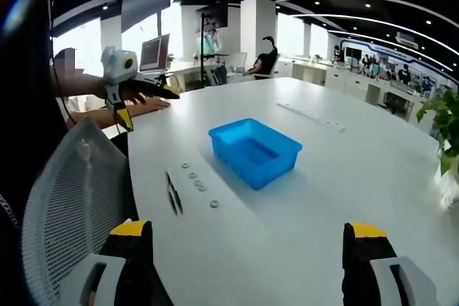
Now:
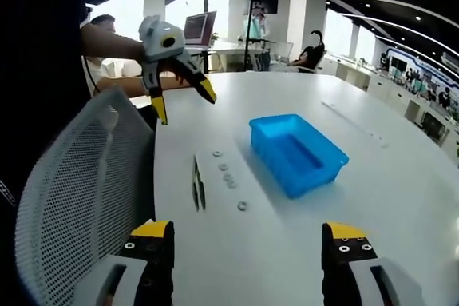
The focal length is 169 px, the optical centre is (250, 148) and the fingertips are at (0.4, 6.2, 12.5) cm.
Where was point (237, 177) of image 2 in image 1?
[206, 182]
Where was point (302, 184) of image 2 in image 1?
[264, 176]
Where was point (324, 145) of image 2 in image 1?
[279, 139]
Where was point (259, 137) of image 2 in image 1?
[219, 144]
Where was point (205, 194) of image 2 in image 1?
[181, 200]
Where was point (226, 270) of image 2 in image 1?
[209, 260]
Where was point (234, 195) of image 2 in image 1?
[205, 196]
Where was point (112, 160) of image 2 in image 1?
[95, 187]
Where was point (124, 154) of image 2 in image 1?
[105, 180]
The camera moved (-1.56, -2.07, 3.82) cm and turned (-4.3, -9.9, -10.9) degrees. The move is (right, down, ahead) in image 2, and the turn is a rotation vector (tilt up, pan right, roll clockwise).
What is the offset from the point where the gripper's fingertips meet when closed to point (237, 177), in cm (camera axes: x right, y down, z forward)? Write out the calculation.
Match in image 1: (206, 182)
Lens distortion: small
Without the rotation = (206, 182) rotated by (4.3, 9.9, 10.9) degrees = (232, 162)
Shift in y = 162 - 177 = -15 px
Pixels from centre = 162 - 148 = 14 px
Depth = (focal length * move down - pixels from centre * move ahead) / shift = (169 * (-2.07) - 14 * 3.82) / (-15) = (-349.83 - 53.48) / (-15) = -403.31 / (-15) = 26.9 cm
Right of the camera = (x - centre x) * depth / focal length = (237 - 250) * 26.9 / 169 = -2.1 cm
Down from the camera = (y - centre y) * depth / focal length = (177 - 148) * 26.9 / 169 = 4.6 cm
From the fingertips = (right, down, depth) - fingertips = (-2.1, 4.6, 26.9) - (0.4, 6.2, 12.5) = (-2.5, -1.6, 14.4) cm
Between the fingers? no
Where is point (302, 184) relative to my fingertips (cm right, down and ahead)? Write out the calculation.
Match in image 1: (264, 176)
Lens distortion: too large to triangulate
Depth ~ 22.4 cm
Right of the camera ~ 7.3 cm
Down from the camera ~ 5.1 cm
From the fingertips = (right, down, depth) - fingertips = (7.3, 5.1, 22.4) - (0.4, 6.2, 12.5) = (6.9, -1.1, 9.9) cm
Between the fingers? no
